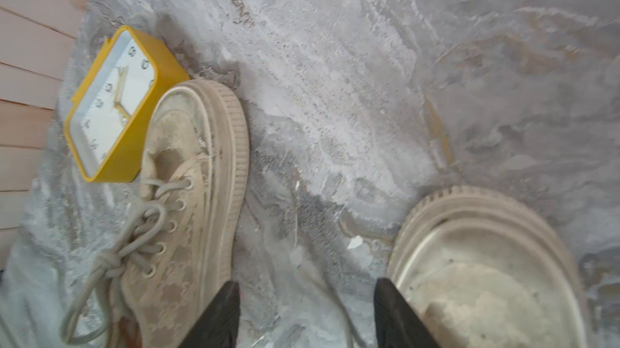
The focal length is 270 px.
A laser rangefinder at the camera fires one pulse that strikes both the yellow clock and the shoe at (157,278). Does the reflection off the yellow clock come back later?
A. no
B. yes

B

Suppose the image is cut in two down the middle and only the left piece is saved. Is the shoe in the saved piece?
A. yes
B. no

A

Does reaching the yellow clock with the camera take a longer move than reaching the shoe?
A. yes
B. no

A

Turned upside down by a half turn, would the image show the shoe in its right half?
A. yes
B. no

A

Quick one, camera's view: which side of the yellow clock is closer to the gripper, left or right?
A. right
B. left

A

